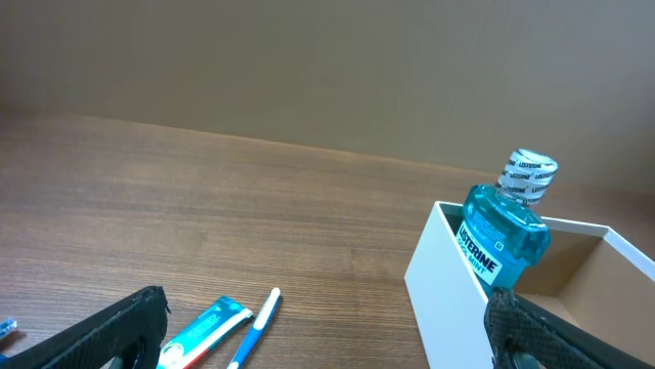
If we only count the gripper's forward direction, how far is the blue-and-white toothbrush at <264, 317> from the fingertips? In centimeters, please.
12.8 centimeters
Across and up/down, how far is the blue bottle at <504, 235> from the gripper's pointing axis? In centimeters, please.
Right by 13.3 centimeters and down by 7.1 centimeters
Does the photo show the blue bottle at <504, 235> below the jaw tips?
No
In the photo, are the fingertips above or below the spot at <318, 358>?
Above
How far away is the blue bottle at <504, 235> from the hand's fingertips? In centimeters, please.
20.4 centimeters
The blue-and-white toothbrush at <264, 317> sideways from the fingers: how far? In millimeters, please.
Left by 52 millimeters
